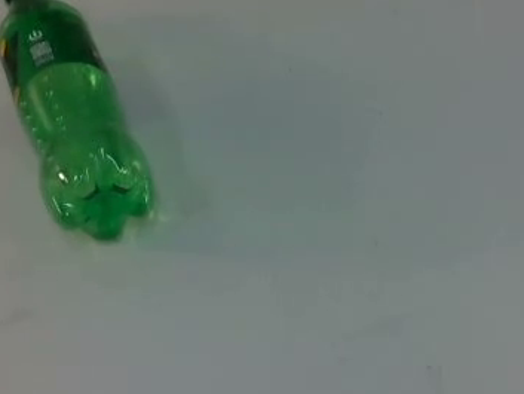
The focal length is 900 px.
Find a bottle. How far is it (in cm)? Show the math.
Position in the image: (94, 179)
Edges: (21, 121), (112, 82)
Apparent size = sqrt((112 - 21)^2 + (121 - 82)^2) = 99 px
Real size ≈ 5.9 cm
Depth = focal length * real size / apparent size = 900 * 5.9 / 99 = 53.6 cm
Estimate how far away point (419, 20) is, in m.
0.656
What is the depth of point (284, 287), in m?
0.503
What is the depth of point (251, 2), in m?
0.677
